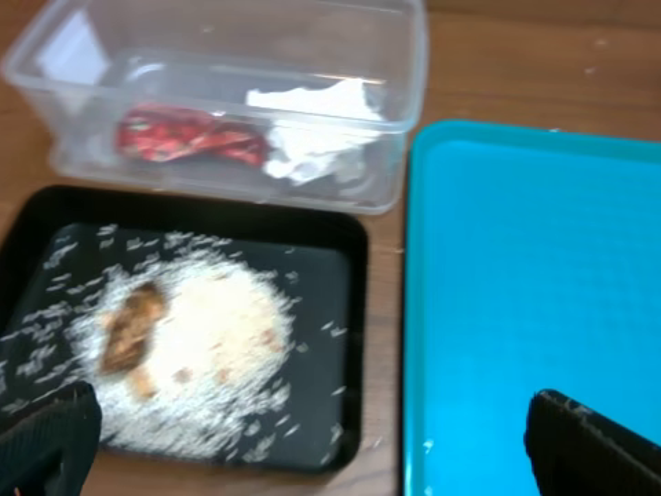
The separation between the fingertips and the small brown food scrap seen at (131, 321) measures 25.3 centimeters.
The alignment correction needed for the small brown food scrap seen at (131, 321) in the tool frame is 12.9 centimeters to the left and 11.1 centimeters down.
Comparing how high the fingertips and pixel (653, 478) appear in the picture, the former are higher.
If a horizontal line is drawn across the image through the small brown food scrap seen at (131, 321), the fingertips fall below it.
